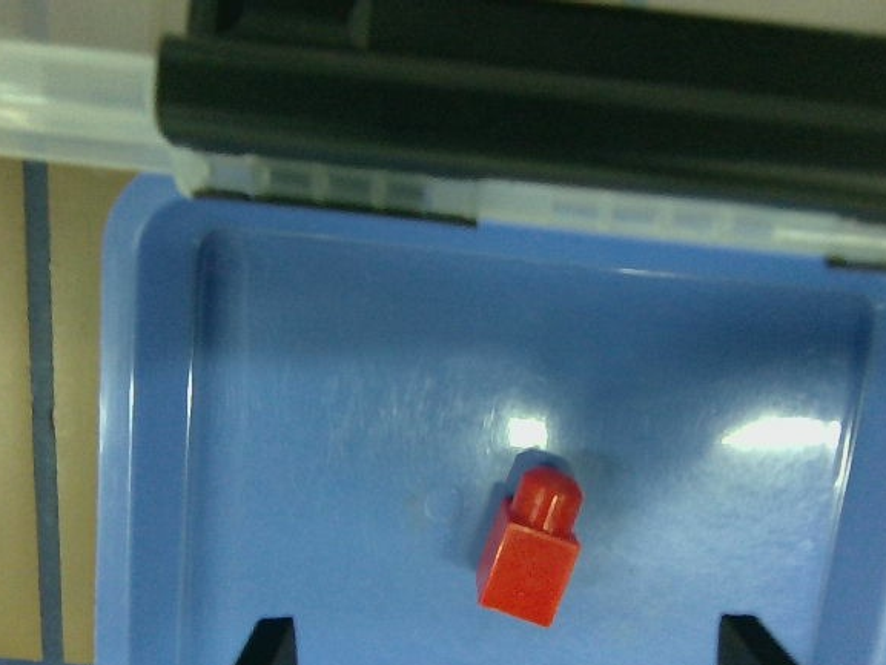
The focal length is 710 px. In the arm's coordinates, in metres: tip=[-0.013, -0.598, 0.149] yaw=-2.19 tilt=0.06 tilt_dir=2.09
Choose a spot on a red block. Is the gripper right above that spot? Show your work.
Red block: at (533, 545)
Spot straight below the gripper: (492, 451)
Error right in the picture ≈ 0.015 m
Error up in the picture ≈ -0.030 m
Picture right, in the arm's axes = (cos(yaw), sin(yaw)) = (cos(-2.19), sin(-2.19)) = (-0.580, -0.814)
Picture up, in the arm's axes = (-sin(yaw), cos(yaw)) = (0.814, -0.580)
Move = error right × picture right + error up × picture up = 0.015 × (-0.580, -0.814) + (-0.030) × (0.814, -0.580) = (-0.033, 0.005) m
New position = tip + move = (-0.013, -0.598) + (-0.033, 0.005) = (-0.046, -0.593) m
Length of the move = √((-0.033)² + 0.005²) = 0.033 m
Lined up (within 0.02 m)? 0.033 ≥ 0.02, so no
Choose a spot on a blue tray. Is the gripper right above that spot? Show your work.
Blue tray: at (343, 461)
Spot straight below the gripper: (492, 451)
Error right in the picture ≈ -0.064 m
Error up in the picture ≈ -0.003 m
Picture right, in the arm's axes = (cos(yaw), sin(yaw)) = (cos(-2.19), sin(-2.19)) = (-0.580, -0.814)
Picture up, in the arm's axes = (-sin(yaw), cos(yaw)) = (0.814, -0.580)
Move = error right × picture right + error up × picture up = -0.064 × (-0.580, -0.814) + (-0.003) × (0.814, -0.580) = (0.035, 0.054) m
New position = tip + move = (-0.013, -0.598) + (0.035, 0.054) = (0.022, -0.544) m
Length of the move = √(0.035² + 0.054²) = 0.064 m
Lined up (within 0.02 m)? 0.064 ≥ 0.02, so no
